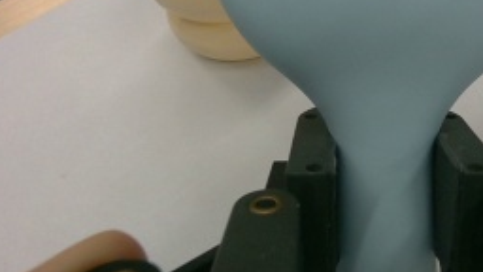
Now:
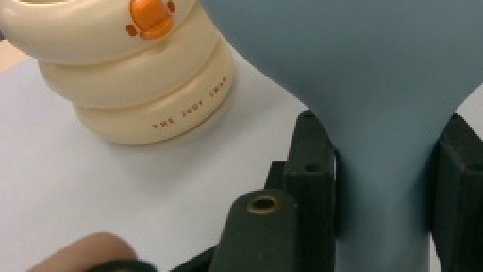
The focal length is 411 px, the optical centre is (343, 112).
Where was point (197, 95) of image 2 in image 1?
hidden
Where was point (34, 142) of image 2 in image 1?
[120, 53]
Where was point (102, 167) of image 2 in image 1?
[189, 78]
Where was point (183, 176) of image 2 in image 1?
[268, 89]
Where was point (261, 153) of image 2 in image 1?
hidden
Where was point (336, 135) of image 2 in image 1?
on the gripper
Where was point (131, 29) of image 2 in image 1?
out of view
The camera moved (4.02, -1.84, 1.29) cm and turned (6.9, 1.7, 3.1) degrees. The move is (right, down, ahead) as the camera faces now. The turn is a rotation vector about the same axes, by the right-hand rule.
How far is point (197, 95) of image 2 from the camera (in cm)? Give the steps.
Same point in image 1: hidden, so can't triangulate
Depth by eye ≈ 24.8 cm
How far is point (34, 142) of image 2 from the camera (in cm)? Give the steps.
Same point in image 1: (120, 53)
Lens distortion: small
With the camera's turn undone = (120, 53) rotated by (-6.9, -1.7, -3.1) degrees = (104, 115)
Disparity in x = 104 − 34 = 70 px
Pixels from centre = 104 − 343 = -239 px
Depth = (focal length × move right − pixels from centre × move ahead) / disparity = (411 × 4.02 − (-239) × 1.29) / 70 = (1652.22 − (-308.31)) / 70 = 1960.53 / 70 = 28.0 cm
